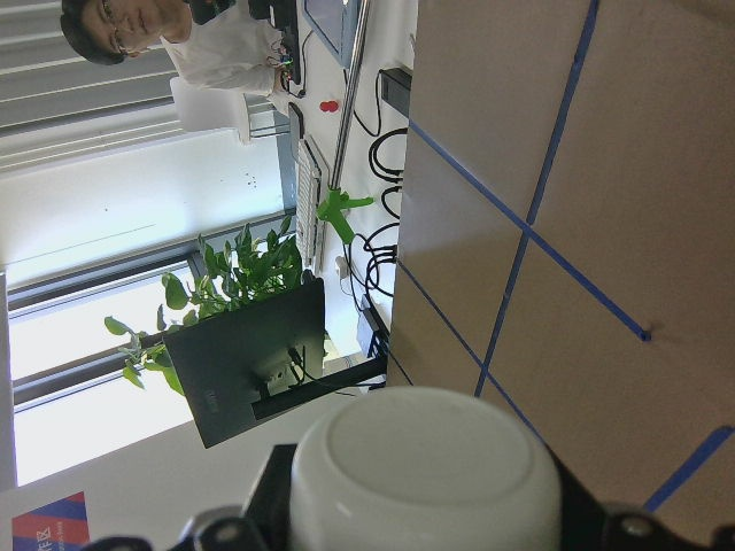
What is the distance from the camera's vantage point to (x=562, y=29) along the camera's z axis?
0.42 meters

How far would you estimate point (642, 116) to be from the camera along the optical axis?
38.4 centimetres

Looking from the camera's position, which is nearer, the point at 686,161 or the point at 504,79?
the point at 686,161

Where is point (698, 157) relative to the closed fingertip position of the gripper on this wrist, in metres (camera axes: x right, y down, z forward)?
(0.208, -0.137, 0.197)

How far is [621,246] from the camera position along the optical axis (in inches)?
17.30

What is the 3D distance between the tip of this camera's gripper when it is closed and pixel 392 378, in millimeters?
925

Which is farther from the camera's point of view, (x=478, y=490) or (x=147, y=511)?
(x=147, y=511)

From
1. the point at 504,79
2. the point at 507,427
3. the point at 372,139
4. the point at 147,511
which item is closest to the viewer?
the point at 507,427

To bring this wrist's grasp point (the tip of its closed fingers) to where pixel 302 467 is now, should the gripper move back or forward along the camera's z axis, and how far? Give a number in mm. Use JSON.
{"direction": "back", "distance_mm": 48}

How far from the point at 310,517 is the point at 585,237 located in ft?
1.40

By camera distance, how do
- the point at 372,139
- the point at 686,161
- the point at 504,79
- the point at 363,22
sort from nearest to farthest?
the point at 686,161, the point at 504,79, the point at 363,22, the point at 372,139

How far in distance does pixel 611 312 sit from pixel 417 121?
336 millimetres

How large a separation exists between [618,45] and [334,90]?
2.419 feet

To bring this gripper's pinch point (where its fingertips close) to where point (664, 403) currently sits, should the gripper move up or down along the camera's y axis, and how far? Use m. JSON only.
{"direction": "down", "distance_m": 0.052}

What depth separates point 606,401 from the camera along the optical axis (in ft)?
1.70

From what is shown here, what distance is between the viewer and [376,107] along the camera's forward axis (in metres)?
0.90

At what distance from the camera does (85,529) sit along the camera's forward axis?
233.8cm

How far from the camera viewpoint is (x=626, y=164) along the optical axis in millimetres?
409

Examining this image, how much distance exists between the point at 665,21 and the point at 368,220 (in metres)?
0.77

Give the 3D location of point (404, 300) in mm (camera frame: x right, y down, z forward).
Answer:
(51, 47, 887)

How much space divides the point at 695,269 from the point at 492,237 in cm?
24.2

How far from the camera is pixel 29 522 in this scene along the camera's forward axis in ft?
7.73

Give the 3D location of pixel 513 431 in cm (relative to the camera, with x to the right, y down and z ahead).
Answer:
(3.1, 3.6, 11.9)

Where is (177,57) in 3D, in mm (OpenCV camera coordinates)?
(-529, -577, 1427)

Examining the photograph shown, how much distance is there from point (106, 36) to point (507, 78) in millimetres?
1059

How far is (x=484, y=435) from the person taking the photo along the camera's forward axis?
4.63 inches

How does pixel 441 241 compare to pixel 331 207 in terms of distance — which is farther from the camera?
pixel 331 207
